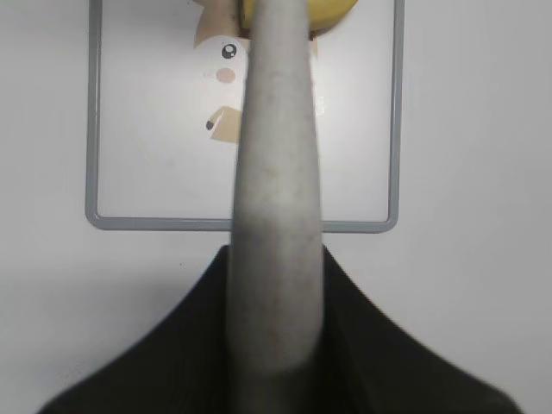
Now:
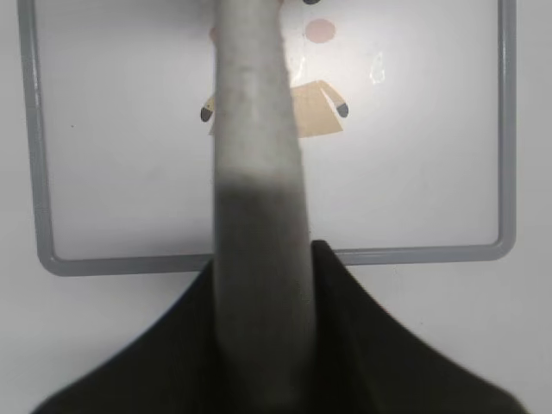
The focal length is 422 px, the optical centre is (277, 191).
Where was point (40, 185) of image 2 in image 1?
[91, 164]
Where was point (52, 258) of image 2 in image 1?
[94, 214]
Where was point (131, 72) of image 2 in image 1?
[163, 94]
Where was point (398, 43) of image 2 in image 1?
[332, 93]
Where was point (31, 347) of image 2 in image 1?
[69, 279]
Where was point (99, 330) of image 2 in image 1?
[121, 269]
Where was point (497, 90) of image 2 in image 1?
[389, 126]
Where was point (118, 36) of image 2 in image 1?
[156, 71]
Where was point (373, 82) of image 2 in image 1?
[317, 115]
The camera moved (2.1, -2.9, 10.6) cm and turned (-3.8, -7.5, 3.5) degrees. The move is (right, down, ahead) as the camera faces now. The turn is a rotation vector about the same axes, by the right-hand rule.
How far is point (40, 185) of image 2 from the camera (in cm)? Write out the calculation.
Same point in image 1: (91, 164)
Lens distortion: small
Without the rotation = (91, 164) rotated by (3.8, 7.5, -3.5) degrees = (151, 147)
Shift in x = 151 - 40 = 111 px
Pixels from centre = 151 - 277 = -126 px
Depth = (focal length · move right - pixels from centre · move ahead) / shift = (422 · 2.1 - (-126) · 10.6) / 111 = (886.2 - (-1335.6)) / 111 = 2221.8 / 111 = 20.0 cm
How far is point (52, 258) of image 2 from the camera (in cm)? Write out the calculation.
Same point in image 1: (94, 214)
Lens distortion: small
Without the rotation = (94, 214) rotated by (3.8, 7.5, -3.5) degrees = (158, 195)
Shift in x = 158 - 52 = 106 px
Pixels from centre = 158 - 277 = -119 px
Depth = (focal length · move right - pixels from centre · move ahead) / shift = (422 · 2.1 - (-119) · 10.6) / 106 = (886.2 - (-1261.4)) / 106 = 2147.6 / 106 = 20.3 cm
